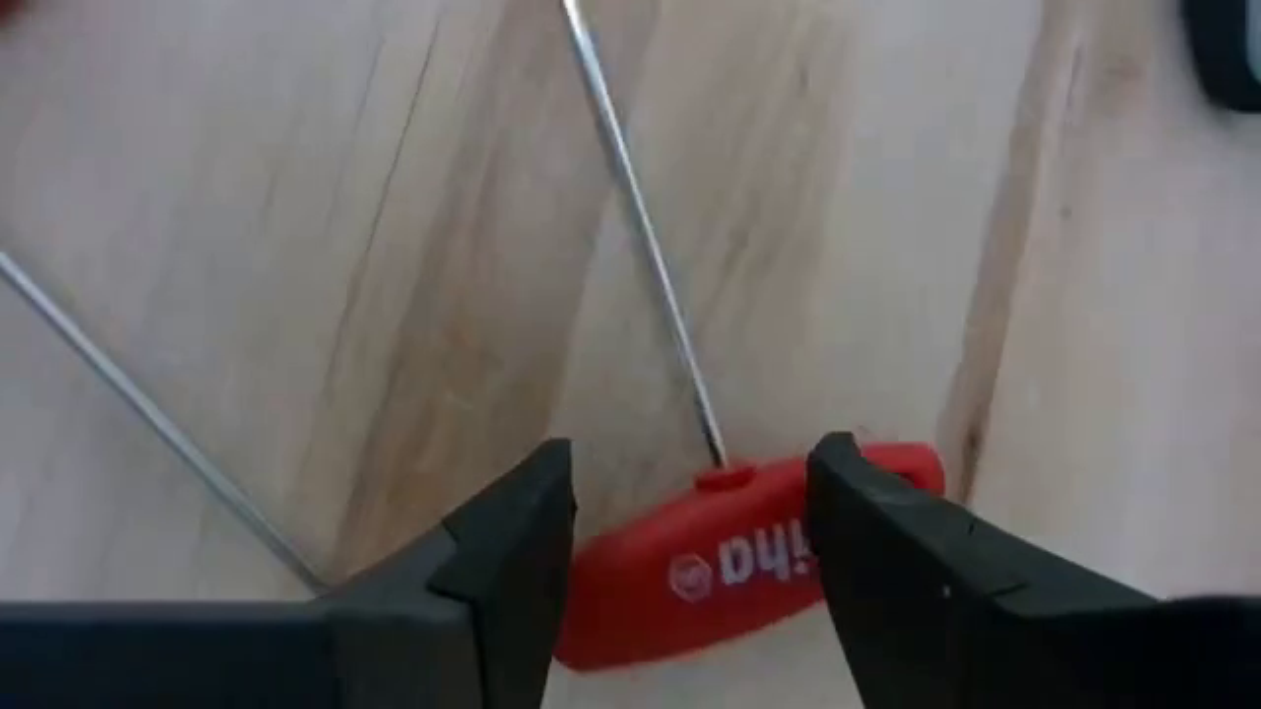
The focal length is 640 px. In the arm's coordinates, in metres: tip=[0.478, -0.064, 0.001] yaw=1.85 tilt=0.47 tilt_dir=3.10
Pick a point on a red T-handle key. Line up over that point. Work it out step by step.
Red T-handle key: at (739, 562)
Spot straight below the gripper: (693, 471)
Error right in the image ≈ 0.006 m
Error up in the image ≈ -0.013 m
Image right, in the arm's axes = (cos(yaw), sin(yaw)) = (cos(1.85), sin(1.85)) = (-0.276, 0.961)
Image up, in the arm's axes = (-sin(yaw), cos(yaw)) = (-0.961, -0.276)
Move = error right · image right + error up · image up = 0.006 · (-0.276, 0.961) + (-0.013) · (-0.961, -0.276) = (0.011, 0.009) m
New position = tip + move = (0.478, -0.064) + (0.011, 0.009) = (0.489, -0.055) m
Distance to move = √(0.011² + 0.009²) = 0.014 m
Already lined up (within 0.02 m)? 0.014 < 0.02, so yes
